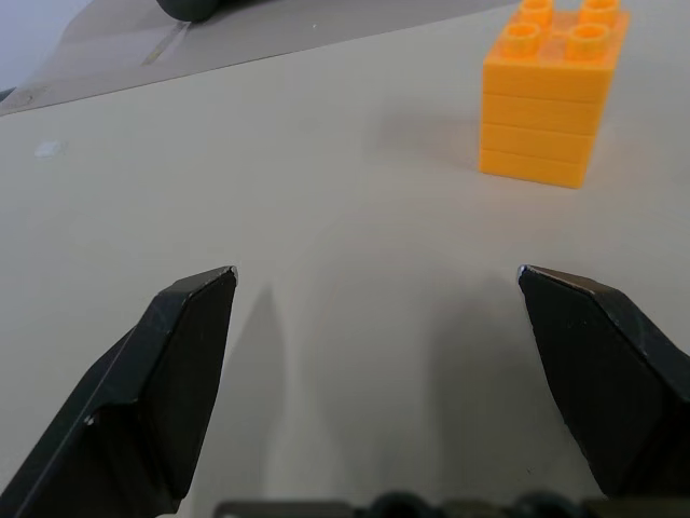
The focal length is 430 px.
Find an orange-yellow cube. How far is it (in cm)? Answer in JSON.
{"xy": [552, 94], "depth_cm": 11.5}
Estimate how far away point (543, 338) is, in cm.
8.6
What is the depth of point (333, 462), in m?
0.093
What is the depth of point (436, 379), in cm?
10.0
